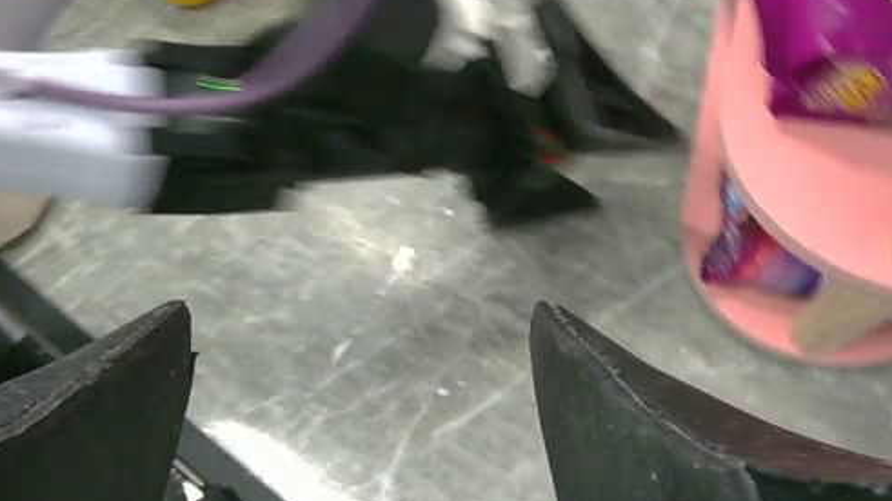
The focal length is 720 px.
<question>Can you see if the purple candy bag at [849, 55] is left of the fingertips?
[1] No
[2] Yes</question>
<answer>1</answer>
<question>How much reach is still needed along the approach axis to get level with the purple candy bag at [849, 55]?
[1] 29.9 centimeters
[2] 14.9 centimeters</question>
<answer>2</answer>
